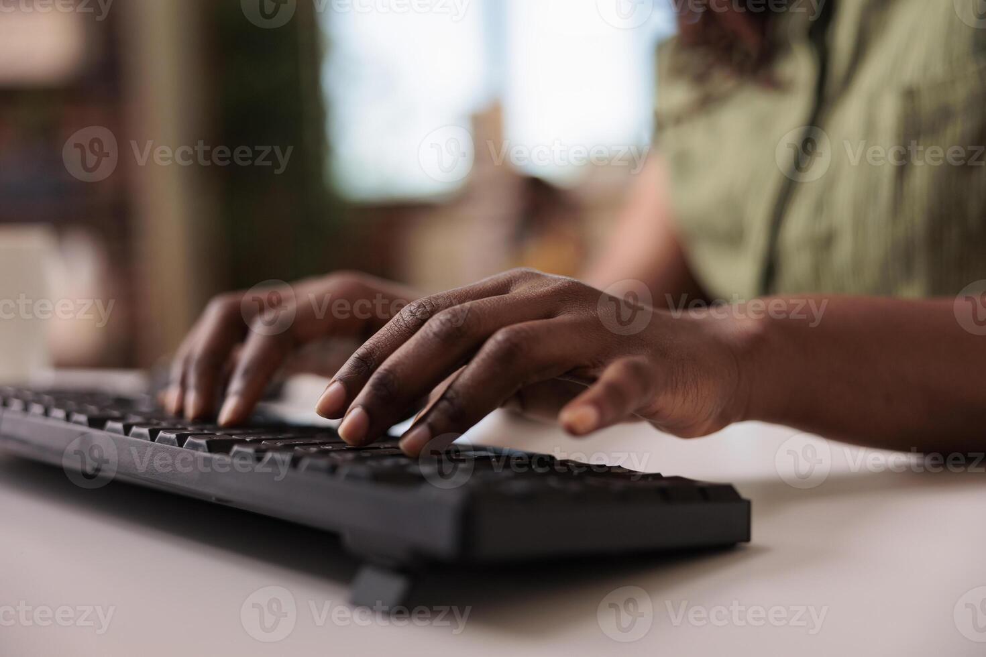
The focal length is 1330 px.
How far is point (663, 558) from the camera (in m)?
0.499
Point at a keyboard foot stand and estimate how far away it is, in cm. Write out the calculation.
Position in the image: (381, 587)
Edges: (352, 587), (411, 587)
Size in pixels = 411 - 352 = 59 px
Real size: about 2.0 cm
Depth = focal length * real size / size in pixels = 1330 * 2.0 / 59 = 45.1 cm
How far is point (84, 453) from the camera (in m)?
0.591
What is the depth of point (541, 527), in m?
0.439
